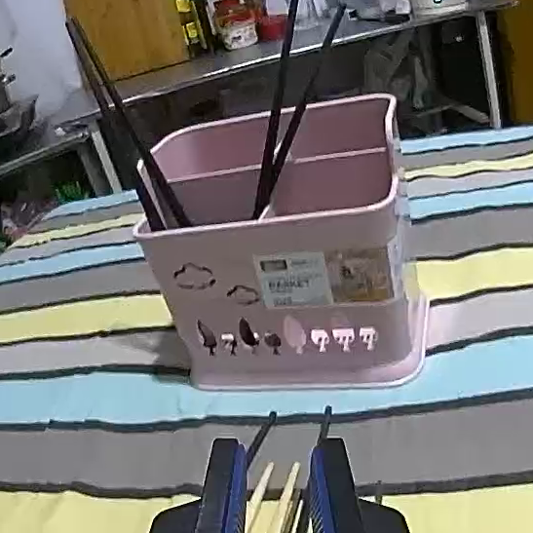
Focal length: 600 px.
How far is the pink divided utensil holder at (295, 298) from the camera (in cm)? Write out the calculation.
Real span ≈ 14.1 cm
Opposite edges: (155, 274), (408, 235)
Span in the image = √((408 − 155)² + (274 − 235)²) = 256 px
Depth = focal length × real span / span in the image = 600 × 14.1 / 256 = 33.0 cm
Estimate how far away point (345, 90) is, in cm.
166.6
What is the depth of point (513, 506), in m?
0.242
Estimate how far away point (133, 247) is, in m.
0.577
